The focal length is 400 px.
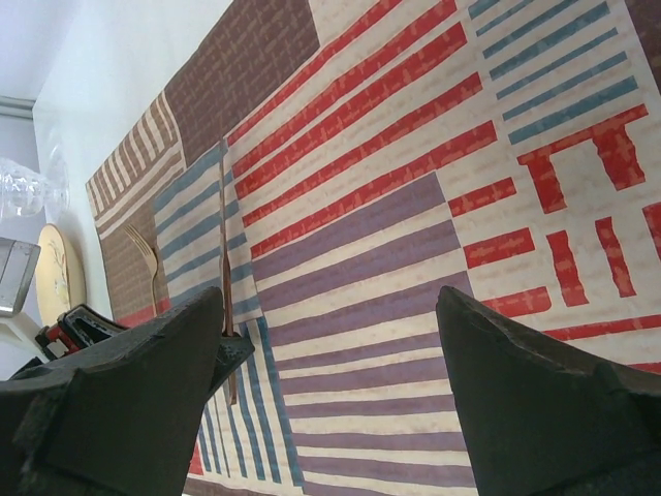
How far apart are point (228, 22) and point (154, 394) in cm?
31.1

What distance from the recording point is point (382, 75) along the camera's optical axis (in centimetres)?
22.4

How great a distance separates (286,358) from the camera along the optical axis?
294 mm

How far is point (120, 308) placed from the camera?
0.504 metres

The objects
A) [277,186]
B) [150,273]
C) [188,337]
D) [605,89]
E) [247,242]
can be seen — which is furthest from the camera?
[150,273]

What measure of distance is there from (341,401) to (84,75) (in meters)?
0.562

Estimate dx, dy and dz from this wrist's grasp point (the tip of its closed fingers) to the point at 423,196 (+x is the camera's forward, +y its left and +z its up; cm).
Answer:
(6.1, -4.9, 4.3)

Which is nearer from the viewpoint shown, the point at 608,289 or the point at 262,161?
the point at 608,289

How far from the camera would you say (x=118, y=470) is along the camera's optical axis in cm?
7.6

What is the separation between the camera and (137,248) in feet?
1.500

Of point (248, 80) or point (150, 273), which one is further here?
point (150, 273)

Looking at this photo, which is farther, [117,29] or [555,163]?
[117,29]

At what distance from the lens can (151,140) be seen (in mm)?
418

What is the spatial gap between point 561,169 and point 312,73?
0.163 meters

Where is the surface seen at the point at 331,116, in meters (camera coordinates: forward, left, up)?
(0.250, 0.002, 0.082)

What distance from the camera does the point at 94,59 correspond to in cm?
52.0

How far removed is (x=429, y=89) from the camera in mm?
205

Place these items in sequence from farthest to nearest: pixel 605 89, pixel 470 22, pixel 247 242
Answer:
pixel 247 242 > pixel 470 22 > pixel 605 89

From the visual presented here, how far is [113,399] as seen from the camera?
7.3 cm

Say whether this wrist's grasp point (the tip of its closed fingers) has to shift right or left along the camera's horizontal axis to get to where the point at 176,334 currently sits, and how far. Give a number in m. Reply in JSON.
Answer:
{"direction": "left", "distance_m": 0.038}

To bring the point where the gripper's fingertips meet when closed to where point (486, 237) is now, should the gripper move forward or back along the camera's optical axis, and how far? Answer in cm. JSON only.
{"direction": "forward", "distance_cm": 4.1}

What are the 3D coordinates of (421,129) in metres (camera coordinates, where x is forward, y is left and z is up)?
(0.209, -0.046, 0.061)

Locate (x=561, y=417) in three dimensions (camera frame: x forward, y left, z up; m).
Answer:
(0.069, -0.040, -0.030)

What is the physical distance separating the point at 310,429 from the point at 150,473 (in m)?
0.209

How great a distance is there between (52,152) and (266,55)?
1.881 ft

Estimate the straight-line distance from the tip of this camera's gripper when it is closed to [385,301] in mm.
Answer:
89

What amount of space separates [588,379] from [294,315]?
9.07 inches
